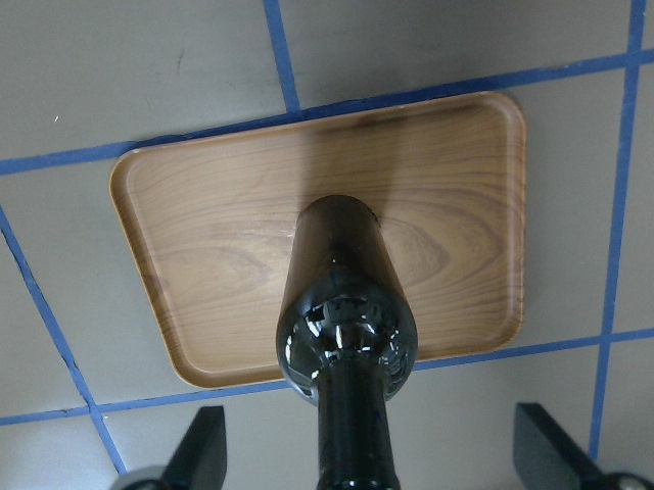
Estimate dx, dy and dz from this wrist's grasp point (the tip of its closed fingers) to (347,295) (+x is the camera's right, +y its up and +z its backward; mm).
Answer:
(-4, 34, -64)

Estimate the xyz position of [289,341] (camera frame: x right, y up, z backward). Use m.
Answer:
(-0.019, -0.045, -0.228)

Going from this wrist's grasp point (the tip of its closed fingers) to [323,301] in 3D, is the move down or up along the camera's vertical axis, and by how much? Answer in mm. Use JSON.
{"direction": "up", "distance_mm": 31}

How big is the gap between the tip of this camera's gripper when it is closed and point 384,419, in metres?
0.034

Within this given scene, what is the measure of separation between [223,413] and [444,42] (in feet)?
0.942

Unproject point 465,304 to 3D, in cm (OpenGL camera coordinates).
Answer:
(11.9, -5.1, -41.4)

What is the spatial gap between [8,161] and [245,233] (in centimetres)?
18.4

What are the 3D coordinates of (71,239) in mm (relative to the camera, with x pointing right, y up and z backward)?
(-209, 6, -383)

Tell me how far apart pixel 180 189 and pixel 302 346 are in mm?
200

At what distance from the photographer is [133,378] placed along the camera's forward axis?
1.450 ft

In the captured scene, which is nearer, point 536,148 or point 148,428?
point 536,148

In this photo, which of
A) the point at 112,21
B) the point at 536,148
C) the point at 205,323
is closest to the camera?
the point at 112,21

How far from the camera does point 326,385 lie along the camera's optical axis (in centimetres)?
20.1

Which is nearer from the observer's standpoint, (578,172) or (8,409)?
(578,172)

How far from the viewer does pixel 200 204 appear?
0.372 meters

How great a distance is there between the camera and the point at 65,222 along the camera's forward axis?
0.377 meters

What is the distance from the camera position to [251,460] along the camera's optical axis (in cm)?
49.0

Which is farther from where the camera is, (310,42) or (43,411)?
(43,411)

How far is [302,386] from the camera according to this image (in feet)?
0.741

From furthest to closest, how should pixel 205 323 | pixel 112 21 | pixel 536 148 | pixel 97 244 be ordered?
1. pixel 205 323
2. pixel 97 244
3. pixel 536 148
4. pixel 112 21

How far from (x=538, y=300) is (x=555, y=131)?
14.8 cm

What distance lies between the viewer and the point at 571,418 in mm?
474

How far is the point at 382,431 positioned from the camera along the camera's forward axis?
0.597 feet

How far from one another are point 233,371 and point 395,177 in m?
0.232

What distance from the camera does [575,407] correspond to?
468mm

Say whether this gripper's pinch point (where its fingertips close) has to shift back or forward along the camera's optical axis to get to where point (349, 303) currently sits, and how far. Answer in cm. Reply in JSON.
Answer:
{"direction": "forward", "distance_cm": 6.2}

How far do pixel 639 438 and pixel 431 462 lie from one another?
21.5cm
